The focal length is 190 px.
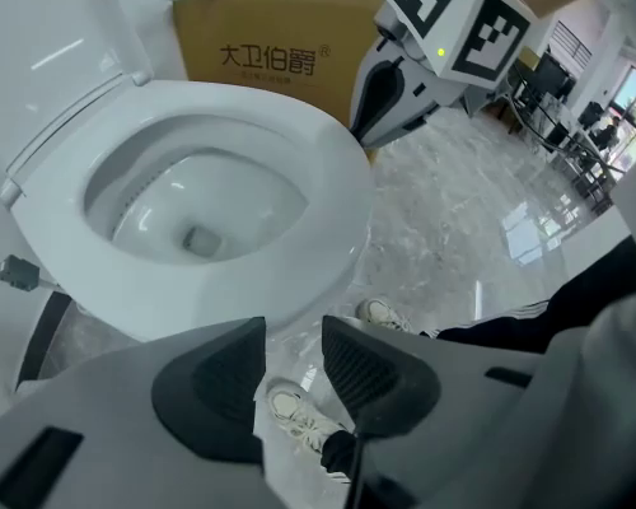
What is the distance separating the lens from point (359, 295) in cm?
60.1

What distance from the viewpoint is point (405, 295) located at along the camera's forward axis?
628mm

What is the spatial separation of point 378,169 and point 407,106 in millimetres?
785

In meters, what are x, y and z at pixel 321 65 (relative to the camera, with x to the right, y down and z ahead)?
(0.027, -0.526, 0.391)

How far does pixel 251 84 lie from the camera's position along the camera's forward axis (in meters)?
0.48

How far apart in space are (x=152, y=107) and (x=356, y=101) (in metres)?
0.33

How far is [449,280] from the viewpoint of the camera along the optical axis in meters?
0.68

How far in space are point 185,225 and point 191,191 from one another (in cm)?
9.0

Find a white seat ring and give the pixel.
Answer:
[328, 177]

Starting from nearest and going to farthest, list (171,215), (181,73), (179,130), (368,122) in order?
(368,122), (179,130), (171,215), (181,73)

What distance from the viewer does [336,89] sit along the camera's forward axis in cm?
44.8

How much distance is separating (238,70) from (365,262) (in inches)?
31.32

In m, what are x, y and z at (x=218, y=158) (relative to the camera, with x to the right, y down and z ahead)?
(-0.205, -0.198, 0.333)

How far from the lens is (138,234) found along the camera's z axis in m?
0.28

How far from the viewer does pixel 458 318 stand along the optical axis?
24.97 inches

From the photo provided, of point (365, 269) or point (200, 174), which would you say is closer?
point (200, 174)

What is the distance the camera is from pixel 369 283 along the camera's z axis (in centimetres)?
62.3

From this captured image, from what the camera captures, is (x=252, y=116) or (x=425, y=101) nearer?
(x=425, y=101)
